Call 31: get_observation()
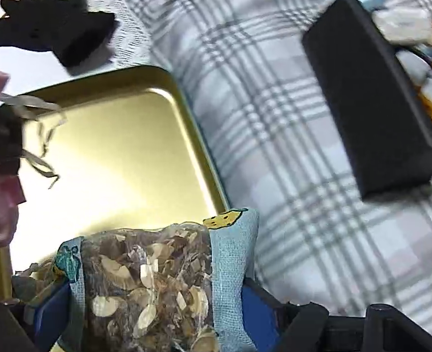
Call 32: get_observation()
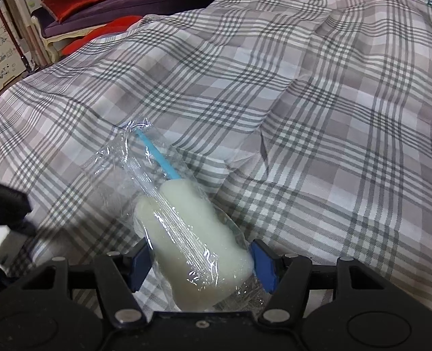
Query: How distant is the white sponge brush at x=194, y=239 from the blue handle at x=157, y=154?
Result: Roughly 7.0 cm.
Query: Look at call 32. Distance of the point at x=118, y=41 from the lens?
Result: 43.5 cm.
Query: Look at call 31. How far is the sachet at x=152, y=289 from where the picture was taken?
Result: 12.6 cm or so.
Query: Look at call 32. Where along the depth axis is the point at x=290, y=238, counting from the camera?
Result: 17.3 cm.
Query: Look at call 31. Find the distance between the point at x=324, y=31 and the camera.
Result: Close to 29.1 cm.
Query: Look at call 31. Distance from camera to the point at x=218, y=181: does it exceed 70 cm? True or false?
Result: false
